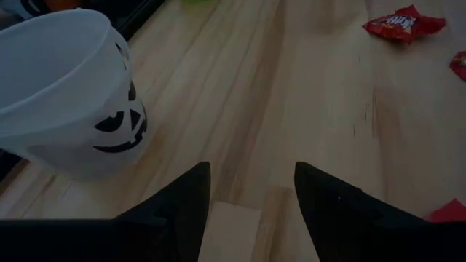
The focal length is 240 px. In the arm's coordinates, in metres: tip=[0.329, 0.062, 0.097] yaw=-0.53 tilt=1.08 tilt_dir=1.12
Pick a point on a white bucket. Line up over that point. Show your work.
White bucket: at (73, 119)
Spot straight below the gripper: (267, 240)
Offset right in the picture ≈ -0.135 m
Offset up in the picture ≈ 0.066 m
Picture right, in the arm's axes = (cos(yaw), sin(yaw)) = (cos(-0.53), sin(-0.53)) = (0.863, -0.506)
Picture up, in the arm's axes = (-sin(yaw), cos(yaw)) = (0.506, 0.863)
Move = offset right × picture right + offset up × picture up = -0.135 × (0.863, -0.506) + 0.066 × (0.506, 0.863) = (-0.083, 0.125) m
New position = tip + move = (0.329, 0.062) + (-0.083, 0.125) = (0.246, 0.187) m
Distance to move = √((-0.083)² + 0.125²) = 0.150 m
Lined up before moving (within 0.02 m)? 0.150 ≥ 0.02, so no
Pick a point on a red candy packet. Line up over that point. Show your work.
Red candy packet: at (405, 25)
Spot straight below the gripper: (267, 240)
Offset right in the picture ≈ 0.190 m
Offset up in the picture ≈ 0.230 m
Picture right, in the arm's axes = (cos(yaw), sin(yaw)) = (cos(-0.53), sin(-0.53)) = (0.863, -0.506)
Picture up, in the arm's axes = (-sin(yaw), cos(yaw)) = (0.506, 0.863)
Move = offset right × picture right + offset up × picture up = 0.190 × (0.863, -0.506) + 0.230 × (0.506, 0.863) = (0.280, 0.102) m
New position = tip + move = (0.329, 0.062) + (0.280, 0.102) = (0.609, 0.164) m
Distance to move = √(0.280² + 0.102²) = 0.298 m
Lined up before moving (within 0.02 m)? 0.298 ≥ 0.02, so no
